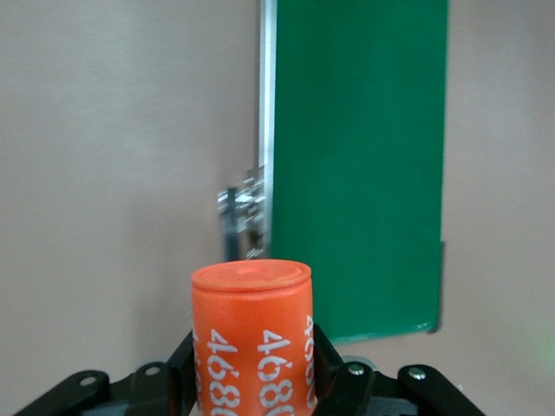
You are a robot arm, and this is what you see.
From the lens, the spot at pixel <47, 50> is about 0.25 m away.
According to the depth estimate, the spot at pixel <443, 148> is 0.27 m from the camera.
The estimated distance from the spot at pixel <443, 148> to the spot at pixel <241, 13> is 0.21 m.
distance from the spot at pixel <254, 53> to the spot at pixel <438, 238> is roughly 0.22 m
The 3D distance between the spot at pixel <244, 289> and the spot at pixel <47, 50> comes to 0.26 m.
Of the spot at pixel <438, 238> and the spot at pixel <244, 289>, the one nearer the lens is the spot at pixel <244, 289>.
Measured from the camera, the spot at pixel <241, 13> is 0.29 m away.
